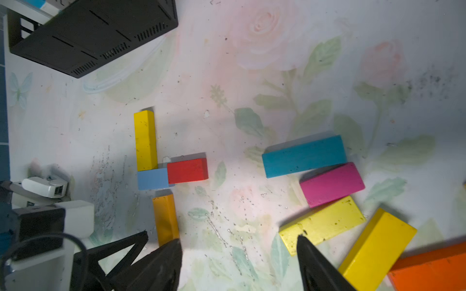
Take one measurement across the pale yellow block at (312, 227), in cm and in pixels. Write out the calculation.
True size ≈ 8.8 cm
Endpoints: (283, 242), (357, 206)
Size in the image = √((357 − 283)² + (242 − 206)²) = 82 px
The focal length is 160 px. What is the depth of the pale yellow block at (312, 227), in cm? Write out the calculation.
Distance from the camera = focal length × true size / size in the image = 160 × 8.8 / 82 = 17.2 cm
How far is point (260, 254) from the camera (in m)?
0.22
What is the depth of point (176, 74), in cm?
26.6
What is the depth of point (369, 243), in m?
0.17
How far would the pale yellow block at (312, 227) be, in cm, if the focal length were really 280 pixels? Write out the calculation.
Distance from the camera = focal length × true size / size in the image = 280 × 8.8 / 82 = 30.0 cm
